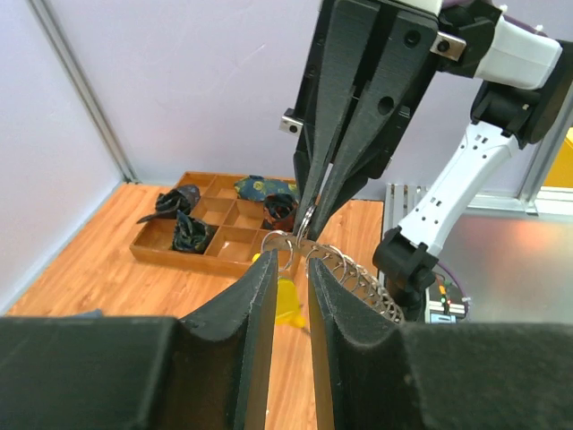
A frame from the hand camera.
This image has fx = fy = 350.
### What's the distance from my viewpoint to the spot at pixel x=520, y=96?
0.448 meters

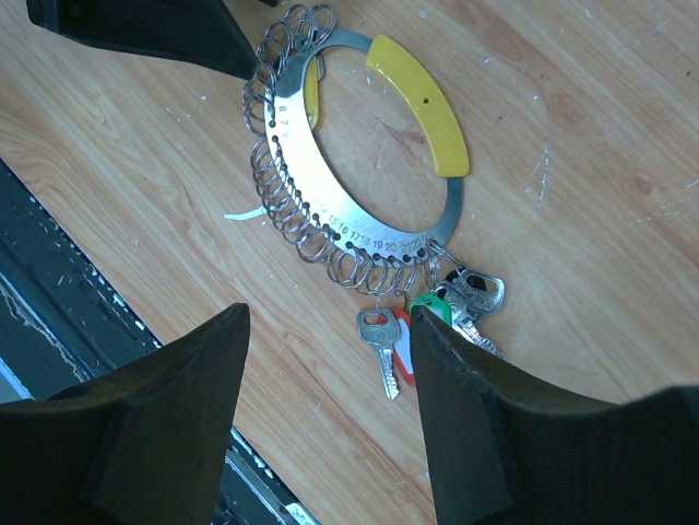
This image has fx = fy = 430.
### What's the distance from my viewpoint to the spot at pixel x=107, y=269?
0.288 meters

